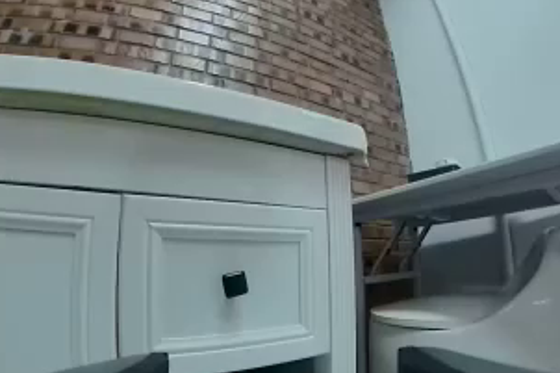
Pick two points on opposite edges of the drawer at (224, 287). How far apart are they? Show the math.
Physical span ~ 20.9 cm
Opposite edges: (224, 203), (224, 370)
Apparent span = 370 - 203 = 167 px
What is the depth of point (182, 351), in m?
0.294
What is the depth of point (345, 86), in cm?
111.5
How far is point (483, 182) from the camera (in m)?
0.428
